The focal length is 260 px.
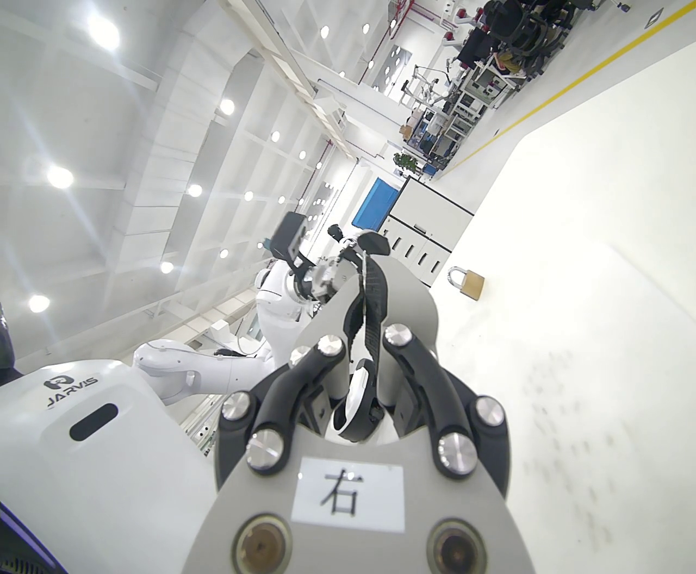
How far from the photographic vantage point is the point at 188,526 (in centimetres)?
31.5

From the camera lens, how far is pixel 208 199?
4667 mm

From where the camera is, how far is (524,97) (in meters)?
3.80

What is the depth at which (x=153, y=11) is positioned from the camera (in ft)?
7.96

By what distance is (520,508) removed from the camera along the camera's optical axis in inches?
7.39

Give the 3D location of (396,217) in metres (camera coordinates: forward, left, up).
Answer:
(2.572, -0.431, 0.556)

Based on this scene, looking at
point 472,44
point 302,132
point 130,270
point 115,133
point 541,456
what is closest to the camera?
point 541,456

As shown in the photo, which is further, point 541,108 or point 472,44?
point 472,44

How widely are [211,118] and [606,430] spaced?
5.02 metres

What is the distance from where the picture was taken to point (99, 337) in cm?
396.4

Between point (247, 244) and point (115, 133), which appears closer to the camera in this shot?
point (115, 133)

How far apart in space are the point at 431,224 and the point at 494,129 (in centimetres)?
357.5

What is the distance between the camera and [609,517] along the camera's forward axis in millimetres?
130

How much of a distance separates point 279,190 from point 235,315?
3.41 metres

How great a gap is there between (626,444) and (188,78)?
4717 mm

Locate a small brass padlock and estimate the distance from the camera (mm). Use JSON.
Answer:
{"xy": [468, 281], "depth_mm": 438}

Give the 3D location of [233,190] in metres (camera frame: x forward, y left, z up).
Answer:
(5.193, 2.452, 1.691)

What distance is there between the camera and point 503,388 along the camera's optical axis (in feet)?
0.91
